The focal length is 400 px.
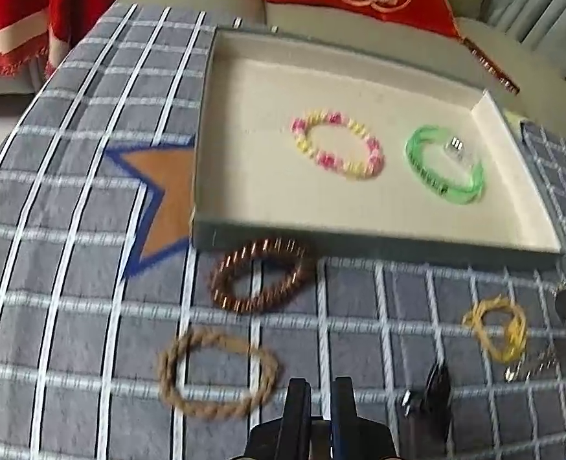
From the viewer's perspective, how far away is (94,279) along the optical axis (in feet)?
0.691

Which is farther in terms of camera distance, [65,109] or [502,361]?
[65,109]

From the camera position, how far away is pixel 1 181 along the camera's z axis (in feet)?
0.742

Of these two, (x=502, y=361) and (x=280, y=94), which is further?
(x=280, y=94)

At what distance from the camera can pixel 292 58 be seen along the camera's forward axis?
352 millimetres

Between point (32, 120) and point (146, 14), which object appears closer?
point (32, 120)

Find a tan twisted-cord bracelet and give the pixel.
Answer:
(216, 372)

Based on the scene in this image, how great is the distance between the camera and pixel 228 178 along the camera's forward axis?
10.37 inches

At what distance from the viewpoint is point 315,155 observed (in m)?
0.287

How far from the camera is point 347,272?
9.78 inches

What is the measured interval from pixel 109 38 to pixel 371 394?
14.91 inches

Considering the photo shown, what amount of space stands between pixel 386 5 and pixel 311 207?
642 millimetres

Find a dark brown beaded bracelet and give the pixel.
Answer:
(262, 274)

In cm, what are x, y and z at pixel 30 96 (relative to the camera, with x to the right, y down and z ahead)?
(-76.7, -42.9, 99.0)

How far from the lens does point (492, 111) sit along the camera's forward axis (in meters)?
0.371

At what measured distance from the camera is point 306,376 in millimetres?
206

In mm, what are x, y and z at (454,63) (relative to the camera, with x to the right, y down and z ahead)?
(307, -321, 654)

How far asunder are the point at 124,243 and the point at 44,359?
0.272ft

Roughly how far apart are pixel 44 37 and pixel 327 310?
80.5cm
